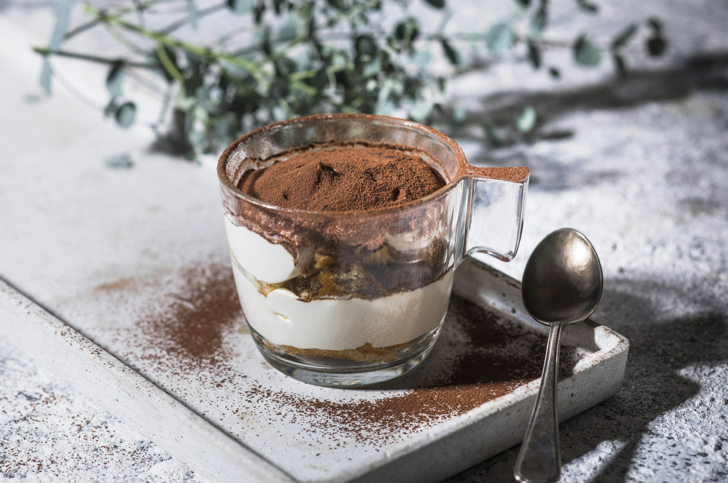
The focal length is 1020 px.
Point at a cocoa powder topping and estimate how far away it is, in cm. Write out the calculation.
Location: (343, 180)
Opposite edges: (240, 184), (441, 177)
Apparent size = sqrt((441 - 240)^2 + (184 - 177)^2) = 201 px
Physical size: about 6.9 cm
Depth = focal length * physical size / apparent size = 1020 * 6.9 / 201 = 35.0 cm
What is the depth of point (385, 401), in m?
0.349
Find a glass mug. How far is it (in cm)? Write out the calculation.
Location: (362, 254)
Opposite edges: (242, 304), (528, 175)
Apparent size = sqrt((528 - 242)^2 + (304 - 175)^2) = 314 px
Physical size: about 10.5 cm
Depth = focal length * physical size / apparent size = 1020 * 10.5 / 314 = 34.1 cm
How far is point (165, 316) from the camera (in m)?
0.401
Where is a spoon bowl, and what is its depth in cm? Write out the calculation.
Location: (563, 279)
Opposite edges: (552, 323), (573, 230)
Apparent size = sqrt((573 - 552)^2 + (323 - 230)^2) = 95 px
Physical size: about 3.6 cm
Depth = focal length * physical size / apparent size = 1020 * 3.6 / 95 = 38.7 cm
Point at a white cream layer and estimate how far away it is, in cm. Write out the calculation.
Location: (342, 315)
Opposite edges: (246, 317), (442, 315)
Apparent size = sqrt((442 - 246)^2 + (317 - 315)^2) = 196 px
Physical size: about 6.6 cm
Depth = focal length * physical size / apparent size = 1020 * 6.6 / 196 = 34.3 cm
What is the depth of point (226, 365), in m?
0.370
